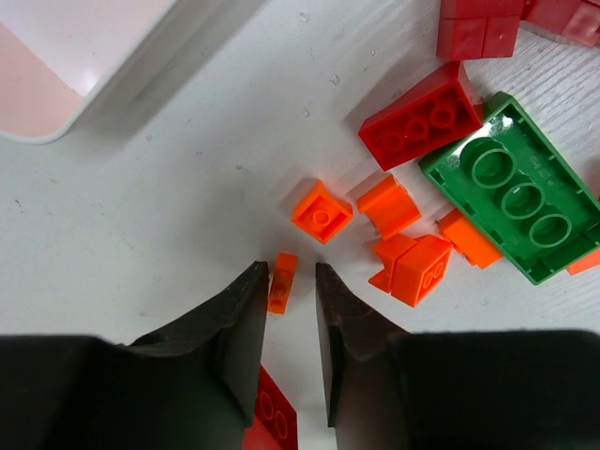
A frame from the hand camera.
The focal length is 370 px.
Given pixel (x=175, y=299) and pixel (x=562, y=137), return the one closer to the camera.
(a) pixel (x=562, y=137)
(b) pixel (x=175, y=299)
a
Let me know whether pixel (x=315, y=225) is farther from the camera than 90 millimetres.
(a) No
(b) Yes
b
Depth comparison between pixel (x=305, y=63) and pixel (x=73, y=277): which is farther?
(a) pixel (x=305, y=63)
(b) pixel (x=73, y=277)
b
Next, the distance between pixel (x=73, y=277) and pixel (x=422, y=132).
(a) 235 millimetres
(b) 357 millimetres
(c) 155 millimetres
c
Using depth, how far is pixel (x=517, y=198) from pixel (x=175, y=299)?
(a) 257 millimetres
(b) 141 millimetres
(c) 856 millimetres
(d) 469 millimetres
b
